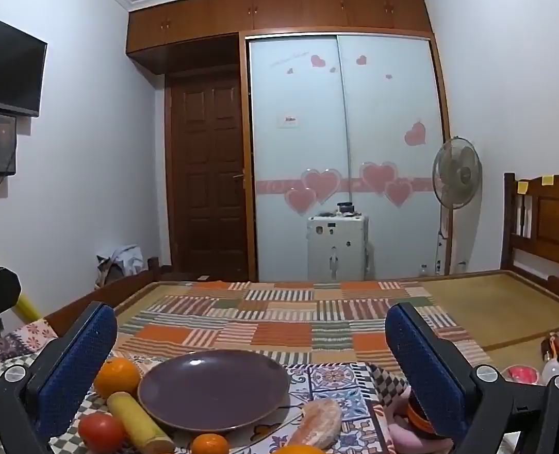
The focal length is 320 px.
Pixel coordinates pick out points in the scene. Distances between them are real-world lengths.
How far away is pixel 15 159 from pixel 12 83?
1.245 feet

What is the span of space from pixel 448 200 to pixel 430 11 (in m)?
1.626

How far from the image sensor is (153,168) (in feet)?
9.423

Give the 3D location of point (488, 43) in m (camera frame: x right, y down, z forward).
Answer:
(1.255, -1.045, 1.340)

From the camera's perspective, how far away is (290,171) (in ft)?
7.489

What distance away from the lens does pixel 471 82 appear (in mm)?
1661

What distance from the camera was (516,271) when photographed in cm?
132.9

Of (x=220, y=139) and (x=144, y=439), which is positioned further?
(x=220, y=139)

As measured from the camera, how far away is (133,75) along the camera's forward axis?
2369 mm

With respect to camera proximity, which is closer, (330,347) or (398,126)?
(330,347)

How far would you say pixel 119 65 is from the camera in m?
2.127

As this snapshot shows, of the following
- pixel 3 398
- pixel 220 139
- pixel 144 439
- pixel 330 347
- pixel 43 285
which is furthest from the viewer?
pixel 220 139

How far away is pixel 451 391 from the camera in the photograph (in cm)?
7.0

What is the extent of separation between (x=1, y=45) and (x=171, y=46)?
1.558m

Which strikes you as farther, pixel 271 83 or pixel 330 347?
pixel 271 83

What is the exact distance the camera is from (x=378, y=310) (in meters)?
1.118

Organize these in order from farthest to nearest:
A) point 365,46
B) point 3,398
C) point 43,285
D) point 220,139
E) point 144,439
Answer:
point 220,139 → point 365,46 → point 43,285 → point 144,439 → point 3,398

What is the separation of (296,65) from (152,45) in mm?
1202

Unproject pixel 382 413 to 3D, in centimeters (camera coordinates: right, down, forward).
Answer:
(12.9, 22.4, 32.6)

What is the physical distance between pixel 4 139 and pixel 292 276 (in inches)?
80.50

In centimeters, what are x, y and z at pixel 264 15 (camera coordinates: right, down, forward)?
(-7.9, -164.5, 209.9)

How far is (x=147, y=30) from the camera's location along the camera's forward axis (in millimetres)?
2157

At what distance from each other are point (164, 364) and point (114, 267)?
5.795 ft
